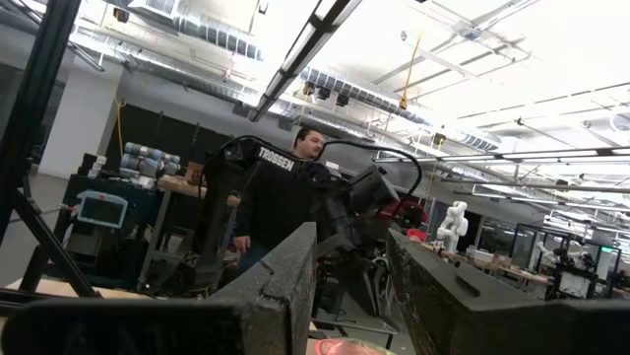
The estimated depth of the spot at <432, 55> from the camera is 310 cm.
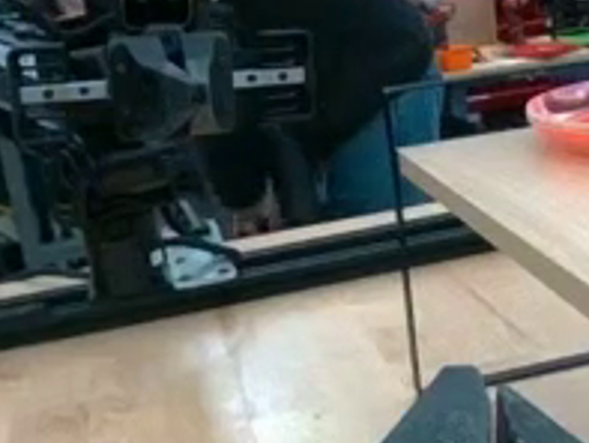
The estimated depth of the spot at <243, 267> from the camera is 78 cm.
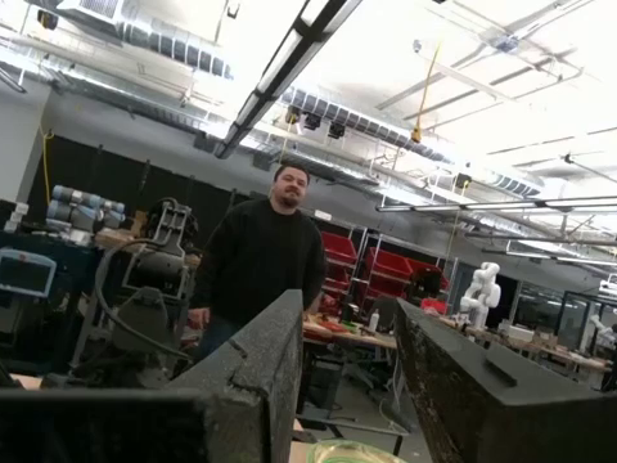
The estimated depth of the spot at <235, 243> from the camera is 172 cm.
